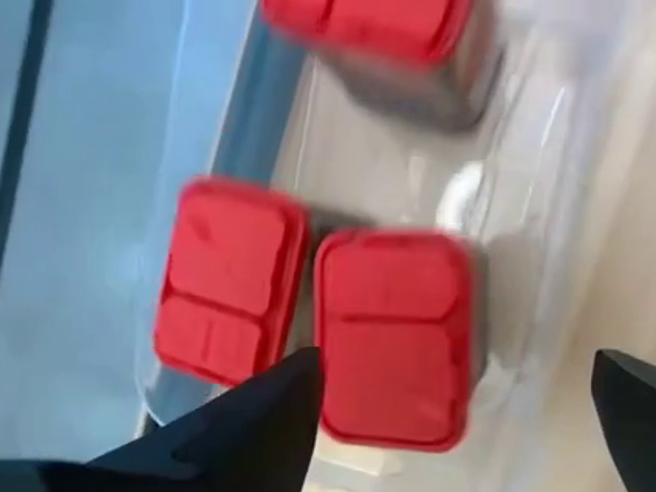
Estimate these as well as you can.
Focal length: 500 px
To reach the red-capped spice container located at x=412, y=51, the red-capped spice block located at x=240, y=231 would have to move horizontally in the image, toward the right.
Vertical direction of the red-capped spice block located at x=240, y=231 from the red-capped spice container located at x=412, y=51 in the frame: down
